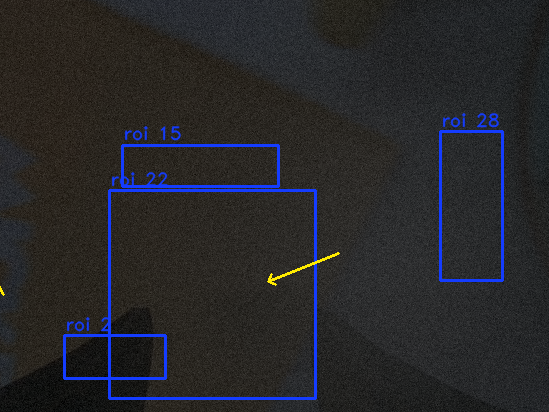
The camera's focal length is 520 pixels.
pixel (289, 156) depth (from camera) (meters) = 0.19
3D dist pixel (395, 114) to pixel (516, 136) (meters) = 0.04
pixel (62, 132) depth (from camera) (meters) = 0.20
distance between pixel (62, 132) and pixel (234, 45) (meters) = 0.08
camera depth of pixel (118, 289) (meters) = 0.20
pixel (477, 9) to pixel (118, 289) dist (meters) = 0.16
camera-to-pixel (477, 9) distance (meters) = 0.19
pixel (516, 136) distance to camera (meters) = 0.19
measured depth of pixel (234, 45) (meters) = 0.20
